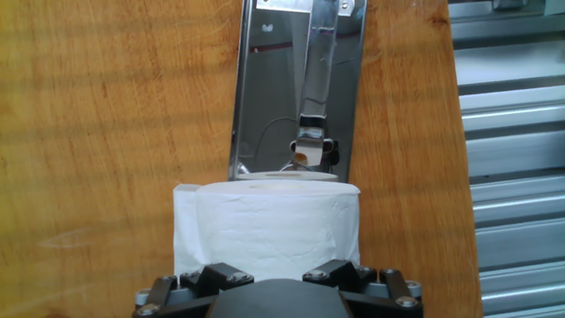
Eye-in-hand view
Let me know the depth of the surface at (384, 67). Roughly is fine. Use a full sentence. In camera coordinates, the surface at (384, 67) has a depth of 34 cm.
Let me know the depth of the surface at (491, 281). Roughly is fine. Use a full sentence. In camera coordinates, the surface at (491, 281) has a depth of 35 cm.
Let me know the depth of the surface at (440, 260). Roughly is fine. Use a full sentence. In camera coordinates, the surface at (440, 260) has a depth of 34 cm.
